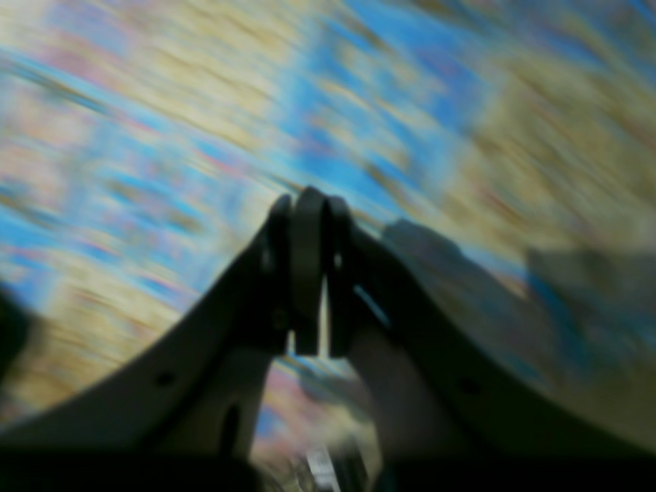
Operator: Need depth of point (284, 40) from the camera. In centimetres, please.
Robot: Approximately 18.8 centimetres.
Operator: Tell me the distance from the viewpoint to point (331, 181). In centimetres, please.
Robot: Approximately 18.1 centimetres.
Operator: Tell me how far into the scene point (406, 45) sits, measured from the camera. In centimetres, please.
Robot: Approximately 17.6 centimetres.
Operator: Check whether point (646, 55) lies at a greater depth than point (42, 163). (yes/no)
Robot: No.
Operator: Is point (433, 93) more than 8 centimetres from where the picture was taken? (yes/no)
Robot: Yes.
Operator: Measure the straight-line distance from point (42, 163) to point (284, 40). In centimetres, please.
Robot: Approximately 15.6 centimetres.
